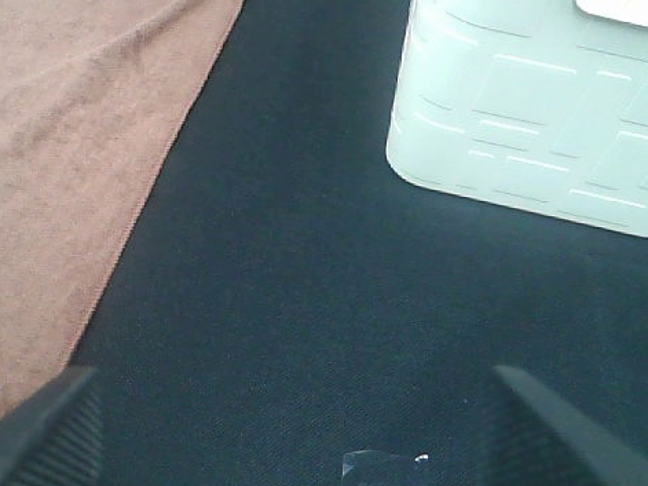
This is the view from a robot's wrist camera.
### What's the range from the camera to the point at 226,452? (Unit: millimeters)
About 361 mm from the camera.

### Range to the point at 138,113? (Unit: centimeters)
I'd estimate 50.7 cm.

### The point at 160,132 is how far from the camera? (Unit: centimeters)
49.9 cm.

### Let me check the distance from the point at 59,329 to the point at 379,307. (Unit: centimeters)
Somewhere around 19.0 cm.

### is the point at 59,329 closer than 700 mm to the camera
yes

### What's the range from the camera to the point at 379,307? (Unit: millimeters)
Roughly 432 mm from the viewpoint.

